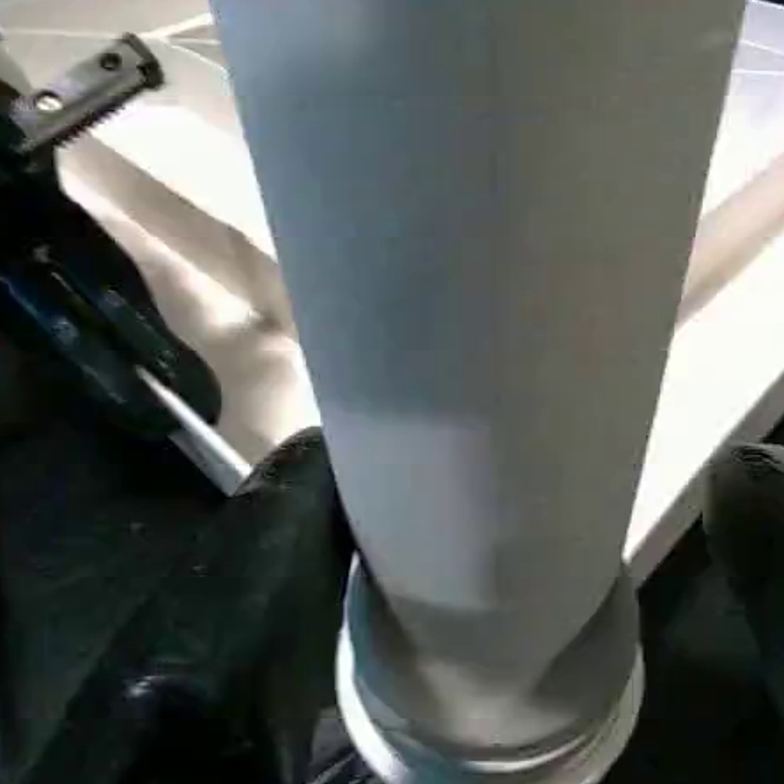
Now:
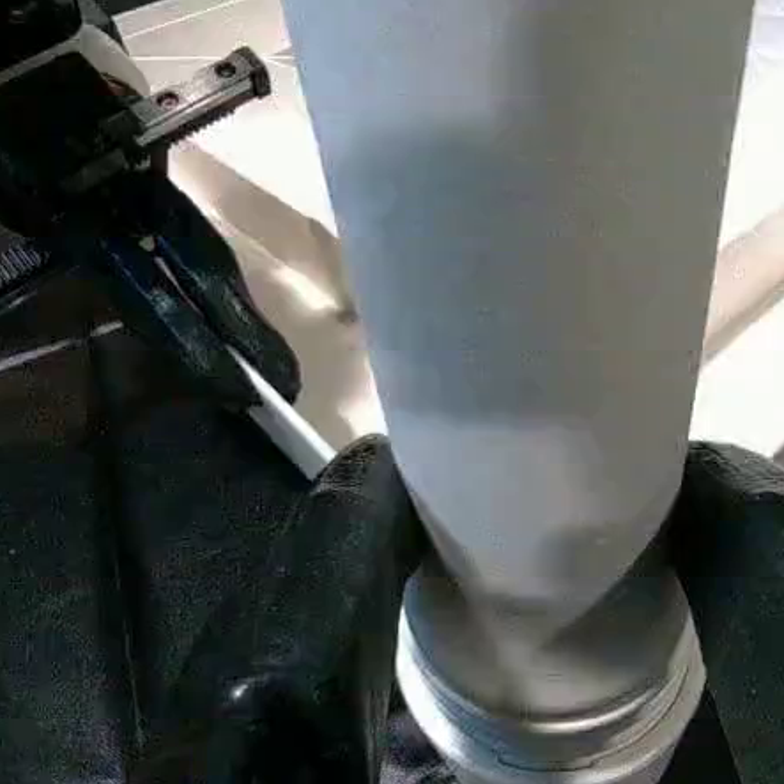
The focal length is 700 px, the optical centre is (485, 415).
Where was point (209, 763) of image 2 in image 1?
on the gripper
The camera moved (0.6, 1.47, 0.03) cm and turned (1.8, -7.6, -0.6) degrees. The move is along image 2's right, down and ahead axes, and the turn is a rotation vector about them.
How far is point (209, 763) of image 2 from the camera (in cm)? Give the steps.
Same point in image 1: it moves with the camera, so can't triangulate
Depth: about 5.9 cm
